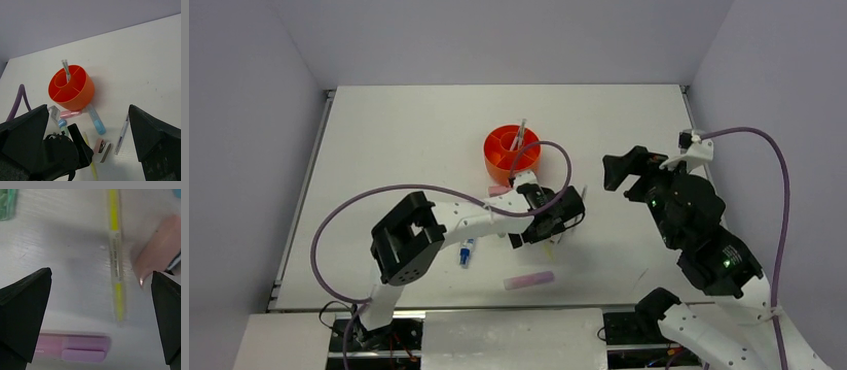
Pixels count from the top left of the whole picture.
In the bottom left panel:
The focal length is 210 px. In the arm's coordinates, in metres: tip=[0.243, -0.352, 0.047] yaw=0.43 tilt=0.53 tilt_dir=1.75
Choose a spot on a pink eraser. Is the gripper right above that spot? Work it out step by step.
Pink eraser: pixel (161, 250)
Going straight down, the gripper lands at: (96, 257)
Offset right in the image ≈ 0.048 m
Offset up in the image ≈ 0.013 m
Image right, in the arm's axes = (cos(yaw), sin(yaw)) = (cos(0.43), sin(0.43)) = (0.909, 0.417)
Image up, in the arm's axes = (-sin(yaw), cos(yaw)) = (-0.417, 0.909)
Move = offset right × image right + offset up × image up = 0.048 × (0.909, 0.417) + 0.013 × (-0.417, 0.909) = (0.038, 0.032) m
Goal = tip + move = (0.243, -0.352) + (0.038, 0.032) = (0.281, -0.320) m
Distance to move = √(0.038² + 0.032²) = 0.050 m
Lined up (within 0.02 m)? 0.050 ≥ 0.02, so no
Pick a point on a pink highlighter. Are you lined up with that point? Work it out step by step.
Pink highlighter: pixel (71, 354)
Going straight down, the gripper lands at: (96, 257)
Offset right in the image ≈ -0.026 m
Offset up in the image ≈ -0.096 m
Image right, in the arm's axes = (cos(yaw), sin(yaw)) = (cos(0.43), sin(0.43)) = (0.909, 0.417)
Image up, in the arm's axes = (-sin(yaw), cos(yaw)) = (-0.417, 0.909)
Move = offset right × image right + offset up × image up = -0.026 × (0.909, 0.417) + (-0.096) × (-0.417, 0.909) = (0.016, -0.098) m
Goal = tip + move = (0.243, -0.352) + (0.016, -0.098) = (0.259, -0.450) m
Distance to move = √(0.016² + (-0.098)²) = 0.099 m
Lined up (within 0.02 m)? 0.099 ≥ 0.02, so no
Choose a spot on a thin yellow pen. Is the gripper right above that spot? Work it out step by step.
Thin yellow pen: pixel (114, 239)
Going straight down, the gripper lands at: (96, 257)
Offset right in the image ≈ 0.015 m
Offset up in the image ≈ 0.016 m
Image right, in the arm's axes = (cos(yaw), sin(yaw)) = (cos(0.43), sin(0.43)) = (0.909, 0.417)
Image up, in the arm's axes = (-sin(yaw), cos(yaw)) = (-0.417, 0.909)
Move = offset right × image right + offset up × image up = 0.015 × (0.909, 0.417) + 0.016 × (-0.417, 0.909) = (0.007, 0.021) m
Goal = tip + move = (0.243, -0.352) + (0.007, 0.021) = (0.250, -0.331) m
Distance to move = √(0.007² + 0.021²) = 0.022 m
Lined up (within 0.02 m)? 0.022 ≥ 0.02, so no
